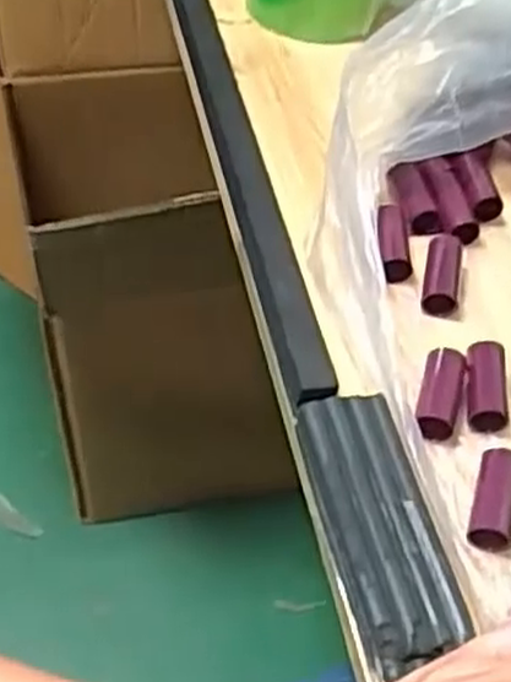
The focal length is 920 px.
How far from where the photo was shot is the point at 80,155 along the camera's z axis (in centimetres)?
108.8

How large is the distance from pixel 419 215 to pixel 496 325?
84 millimetres

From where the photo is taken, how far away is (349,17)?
69.5 cm

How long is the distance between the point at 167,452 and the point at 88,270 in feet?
1.050

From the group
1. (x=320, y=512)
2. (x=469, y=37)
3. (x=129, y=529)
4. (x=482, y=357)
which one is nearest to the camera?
(x=320, y=512)

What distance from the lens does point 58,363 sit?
0.890 m

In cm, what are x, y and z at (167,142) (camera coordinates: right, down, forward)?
(-9.9, -22.2, 104.5)

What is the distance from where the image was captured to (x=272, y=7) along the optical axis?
0.697 m

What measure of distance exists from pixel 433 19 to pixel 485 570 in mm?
309

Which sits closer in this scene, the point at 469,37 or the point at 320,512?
the point at 320,512

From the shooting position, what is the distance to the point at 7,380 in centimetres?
119.1

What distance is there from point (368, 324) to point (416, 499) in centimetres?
9.2

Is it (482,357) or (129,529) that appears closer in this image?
(482,357)

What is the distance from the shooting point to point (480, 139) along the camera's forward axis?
0.566 meters

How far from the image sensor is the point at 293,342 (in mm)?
463

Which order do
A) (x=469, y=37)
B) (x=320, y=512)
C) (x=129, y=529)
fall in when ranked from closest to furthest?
(x=320, y=512)
(x=469, y=37)
(x=129, y=529)

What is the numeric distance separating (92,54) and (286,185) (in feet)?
1.840

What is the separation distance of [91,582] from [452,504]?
0.730 m

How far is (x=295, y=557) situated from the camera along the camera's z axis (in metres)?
1.049

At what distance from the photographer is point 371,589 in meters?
0.384

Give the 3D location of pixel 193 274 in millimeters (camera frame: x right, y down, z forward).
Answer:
(-51, -54, 751)

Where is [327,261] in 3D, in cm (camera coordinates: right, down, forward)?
(3.9, -4.2, 49.9)
